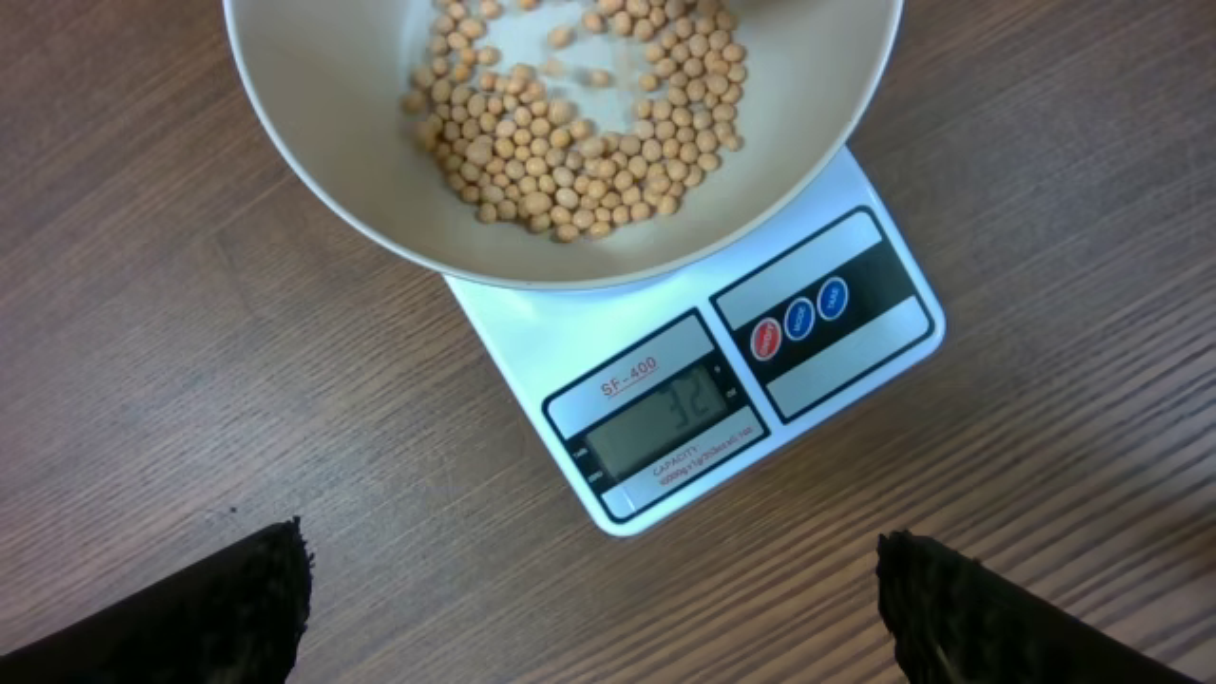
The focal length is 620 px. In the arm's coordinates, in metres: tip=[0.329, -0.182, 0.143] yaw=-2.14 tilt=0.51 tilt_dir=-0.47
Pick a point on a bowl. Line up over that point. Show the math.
Bowl: at (327, 54)
Spot straight below the gripper: (626, 452)
Offset right in the picture ≈ -0.086 m
Offset up in the picture ≈ 0.122 m
Picture right, in the arm's axes = (cos(yaw), sin(yaw)) = (cos(-2.14), sin(-2.14)) = (-0.539, -0.842)
Picture up, in the arm's axes = (-sin(yaw), cos(yaw)) = (0.842, -0.539)
Move = offset right · picture right + offset up · picture up = -0.086 · (-0.539, -0.842) + 0.122 · (0.842, -0.539) = (0.149, 0.007) m
Goal = tip + move = (0.329, -0.182) + (0.149, 0.007) = (0.478, -0.175) m
Length of the move = √(0.149² + 0.007²) = 0.149 m
Already lined up (within 0.02 m)? 0.149 ≥ 0.02, so no
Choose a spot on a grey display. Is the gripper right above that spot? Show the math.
Grey display: at (681, 407)
Spot straight below the gripper: (626, 452)
Offset right in the picture ≈ 0.021 m
Offset up in the picture ≈ 0.017 m
Picture right, in the arm's axes = (cos(yaw), sin(yaw)) = (cos(-2.14), sin(-2.14)) = (-0.539, -0.842)
Picture up, in the arm's axes = (-sin(yaw), cos(yaw)) = (0.842, -0.539)
Move = offset right · picture right + offset up · picture up = 0.021 · (-0.539, -0.842) + 0.017 · (0.842, -0.539) = (0.003, -0.027) m
Goal = tip + move = (0.329, -0.182) + (0.003, -0.027) = (0.332, -0.209) m
Length of the move = √(0.003² + (-0.027)²) = 0.027 m
Lined up (within 0.02 m)? 0.027 ≥ 0.02, so no
